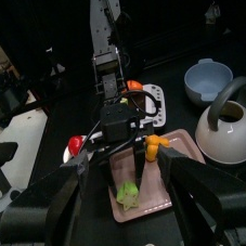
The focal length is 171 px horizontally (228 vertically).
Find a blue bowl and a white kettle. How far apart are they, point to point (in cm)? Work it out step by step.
Blue bowl: at (208, 78), depth ≈ 55.9 cm
White kettle: at (228, 121), depth ≈ 40.7 cm
Offset in the image plane ≈ 12.2 cm
Depth offset = 55.9 - 40.7 = 15.2 cm
Distance = √(offset in the image plane² + depth offset²) = √(12.2² + 15.2²) = 19.5 cm
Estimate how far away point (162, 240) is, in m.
0.342
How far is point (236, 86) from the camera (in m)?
0.341
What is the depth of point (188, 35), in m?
0.764
